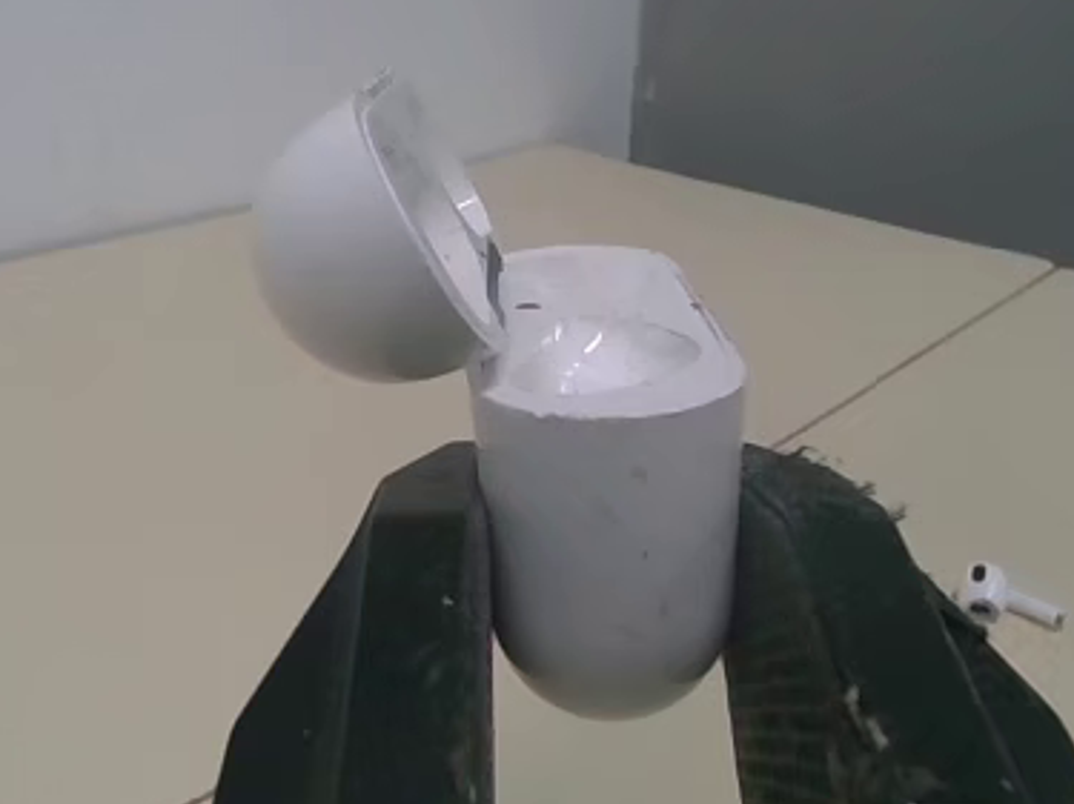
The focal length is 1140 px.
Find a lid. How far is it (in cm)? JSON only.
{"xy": [353, 233], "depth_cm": 7.5}
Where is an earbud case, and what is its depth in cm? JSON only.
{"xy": [605, 490], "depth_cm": 7.6}
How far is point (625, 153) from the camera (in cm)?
95.9
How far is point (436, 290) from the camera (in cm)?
7.7
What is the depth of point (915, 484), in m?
0.404
